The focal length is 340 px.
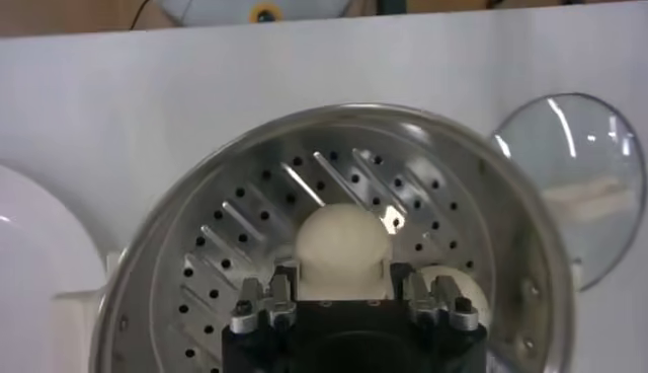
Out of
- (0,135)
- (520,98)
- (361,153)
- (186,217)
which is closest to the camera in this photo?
(186,217)

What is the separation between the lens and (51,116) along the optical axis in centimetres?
34.2

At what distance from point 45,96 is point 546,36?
1.978 ft

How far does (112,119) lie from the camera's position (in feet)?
1.159

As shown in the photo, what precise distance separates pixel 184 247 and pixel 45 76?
26.3cm

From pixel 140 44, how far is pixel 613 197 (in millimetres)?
569

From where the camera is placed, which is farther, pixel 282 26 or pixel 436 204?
pixel 282 26

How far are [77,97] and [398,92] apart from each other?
1.164 ft

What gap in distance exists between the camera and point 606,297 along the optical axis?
491mm

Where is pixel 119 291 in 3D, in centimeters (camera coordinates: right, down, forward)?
(-10.9, 5.3, 17.4)

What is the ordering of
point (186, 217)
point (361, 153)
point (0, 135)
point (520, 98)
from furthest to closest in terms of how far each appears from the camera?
1. point (520, 98)
2. point (0, 135)
3. point (361, 153)
4. point (186, 217)

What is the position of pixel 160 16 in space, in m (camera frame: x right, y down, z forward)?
(-0.432, -0.448, 0.860)

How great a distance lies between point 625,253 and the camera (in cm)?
49.1

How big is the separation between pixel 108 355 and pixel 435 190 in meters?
0.243

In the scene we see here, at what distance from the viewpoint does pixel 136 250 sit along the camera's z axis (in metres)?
0.170

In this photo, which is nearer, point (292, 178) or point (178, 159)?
point (292, 178)

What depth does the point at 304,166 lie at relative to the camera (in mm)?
249

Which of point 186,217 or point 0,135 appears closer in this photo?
point 186,217

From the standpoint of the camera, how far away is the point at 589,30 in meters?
0.460

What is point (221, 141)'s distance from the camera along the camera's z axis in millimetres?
377

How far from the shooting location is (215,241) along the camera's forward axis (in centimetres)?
24.1

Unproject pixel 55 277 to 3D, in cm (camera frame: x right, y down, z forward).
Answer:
(-28.4, 9.0, 34.7)

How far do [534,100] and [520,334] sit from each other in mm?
329
